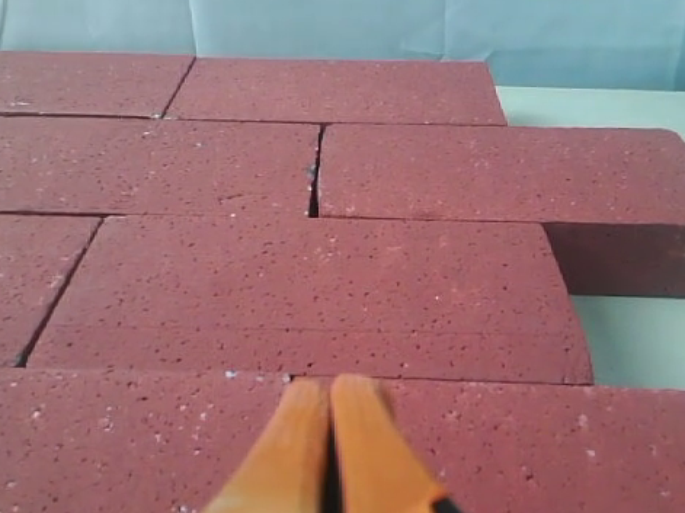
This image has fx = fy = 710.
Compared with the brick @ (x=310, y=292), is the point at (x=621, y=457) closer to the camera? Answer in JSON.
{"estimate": true}
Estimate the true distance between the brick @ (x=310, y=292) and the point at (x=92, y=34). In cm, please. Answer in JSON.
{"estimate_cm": 50.8}
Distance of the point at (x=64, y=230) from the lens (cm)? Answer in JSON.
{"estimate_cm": 38.4}
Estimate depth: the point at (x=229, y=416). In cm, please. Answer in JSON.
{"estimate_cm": 28.0}
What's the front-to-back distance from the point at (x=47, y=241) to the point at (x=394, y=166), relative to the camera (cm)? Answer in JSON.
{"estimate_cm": 6.8}
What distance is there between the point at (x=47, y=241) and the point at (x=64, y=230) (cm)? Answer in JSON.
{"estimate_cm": 1.2}
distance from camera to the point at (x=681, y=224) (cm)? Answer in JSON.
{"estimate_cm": 39.4}
